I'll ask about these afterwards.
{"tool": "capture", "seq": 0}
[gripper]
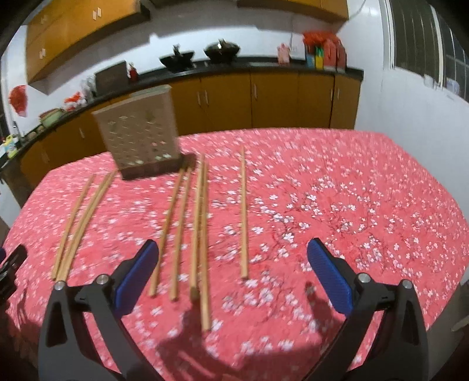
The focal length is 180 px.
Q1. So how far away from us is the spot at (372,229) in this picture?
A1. Approx. 18.1 cm.

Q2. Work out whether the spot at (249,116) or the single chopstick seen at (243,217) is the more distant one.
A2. The spot at (249,116).

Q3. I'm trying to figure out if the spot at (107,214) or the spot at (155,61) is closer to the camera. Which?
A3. The spot at (107,214).

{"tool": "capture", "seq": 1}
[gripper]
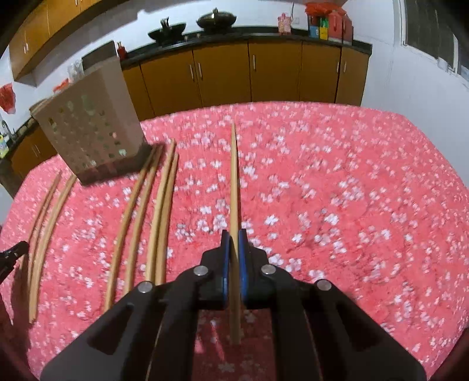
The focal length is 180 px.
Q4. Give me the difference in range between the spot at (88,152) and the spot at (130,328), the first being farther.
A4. Approx. 13.1 cm.

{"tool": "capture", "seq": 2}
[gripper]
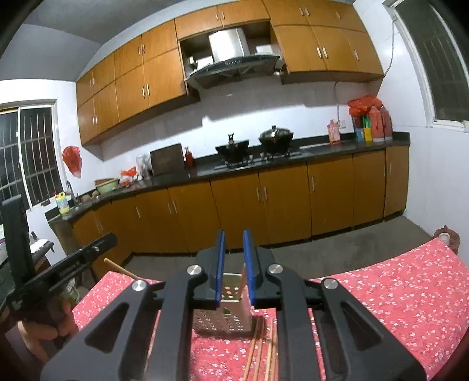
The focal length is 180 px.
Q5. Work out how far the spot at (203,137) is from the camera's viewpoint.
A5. Approx. 185.2 cm.

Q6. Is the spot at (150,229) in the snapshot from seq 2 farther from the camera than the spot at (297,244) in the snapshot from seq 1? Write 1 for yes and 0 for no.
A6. 1

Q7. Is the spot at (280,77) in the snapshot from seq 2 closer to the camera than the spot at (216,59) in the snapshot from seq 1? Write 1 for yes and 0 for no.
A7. 0

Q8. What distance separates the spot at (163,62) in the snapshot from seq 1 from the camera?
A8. Approx. 91.6 cm.

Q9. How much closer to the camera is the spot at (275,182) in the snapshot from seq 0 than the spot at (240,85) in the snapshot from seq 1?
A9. 88.7 cm.

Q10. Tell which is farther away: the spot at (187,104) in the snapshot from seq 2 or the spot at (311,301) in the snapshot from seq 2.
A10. The spot at (187,104) in the snapshot from seq 2.

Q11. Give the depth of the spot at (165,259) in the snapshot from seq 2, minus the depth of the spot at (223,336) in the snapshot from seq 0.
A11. 155.5 cm.

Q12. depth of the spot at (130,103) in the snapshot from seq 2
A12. Approx. 144.7 cm.

